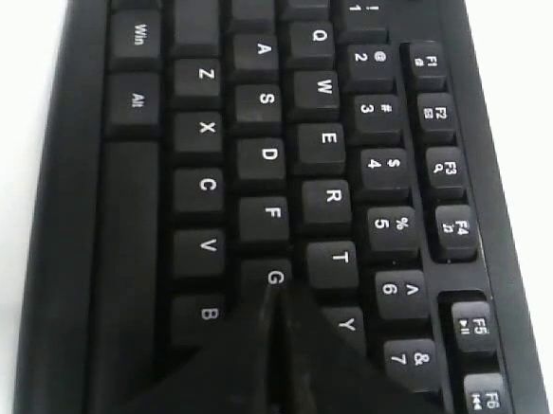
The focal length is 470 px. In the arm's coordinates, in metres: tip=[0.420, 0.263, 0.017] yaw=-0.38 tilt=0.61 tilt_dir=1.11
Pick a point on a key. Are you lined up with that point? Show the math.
Key: at (135, 40)
Where the gripper would land if it went straight down: (274, 338)
Gap right in the picture ≈ -0.047 m
Gap up in the picture ≈ 0.092 m
Picture right, in the arm's axes = (cos(yaw), sin(yaw)) = (cos(-0.38), sin(-0.38)) = (0.929, -0.371)
Picture up, in the arm's axes = (-sin(yaw), cos(yaw)) = (0.371, 0.929)
Move = gap right · picture right + gap up · picture up = -0.047 · (0.929, -0.371) + 0.092 · (0.371, 0.929) = (-0.010, 0.103) m
Target = tip + move = (0.420, 0.263) + (-0.010, 0.103) = (0.410, 0.366) m
Length of the move = √((-0.010)² + 0.103²) = 0.103 m
Lined up (within 0.02 m)? 0.103 ≥ 0.02, so no
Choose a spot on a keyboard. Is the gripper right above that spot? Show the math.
Keyboard: at (243, 146)
Where the gripper would land if it went straight down: (274, 338)
Gap right in the picture ≈ -0.011 m
Gap up in the picture ≈ 0.056 m
Picture right, in the arm's axes = (cos(yaw), sin(yaw)) = (cos(-0.38), sin(-0.38)) = (0.929, -0.371)
Picture up, in the arm's axes = (-sin(yaw), cos(yaw)) = (0.371, 0.929)
Move = gap right · picture right + gap up · picture up = -0.011 · (0.929, -0.371) + 0.056 · (0.371, 0.929) = (0.011, 0.056) m
Target = tip + move = (0.420, 0.263) + (0.011, 0.056) = (0.431, 0.319) m
Length of the move = √(0.011² + 0.056²) = 0.057 m
Lined up (within 0.02 m)? 0.057 ≥ 0.02, so no
